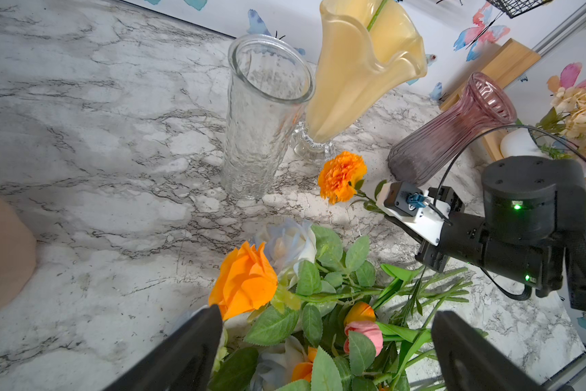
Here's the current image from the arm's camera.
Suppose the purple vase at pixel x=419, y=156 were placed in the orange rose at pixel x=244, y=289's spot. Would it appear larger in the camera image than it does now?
yes

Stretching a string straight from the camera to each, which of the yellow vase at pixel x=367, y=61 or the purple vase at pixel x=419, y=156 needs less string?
the yellow vase

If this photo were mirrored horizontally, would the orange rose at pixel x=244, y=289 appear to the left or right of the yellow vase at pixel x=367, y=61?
right

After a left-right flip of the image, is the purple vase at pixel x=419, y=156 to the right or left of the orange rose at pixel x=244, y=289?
left

